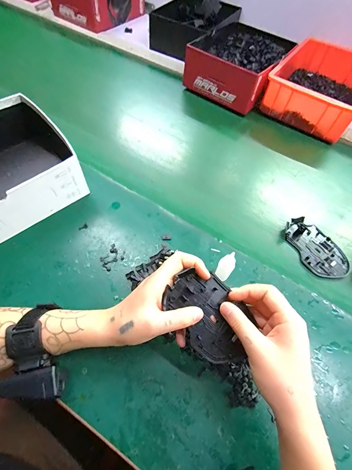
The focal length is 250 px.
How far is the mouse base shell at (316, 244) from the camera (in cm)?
42.4
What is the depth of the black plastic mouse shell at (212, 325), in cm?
28.7
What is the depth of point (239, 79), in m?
0.587
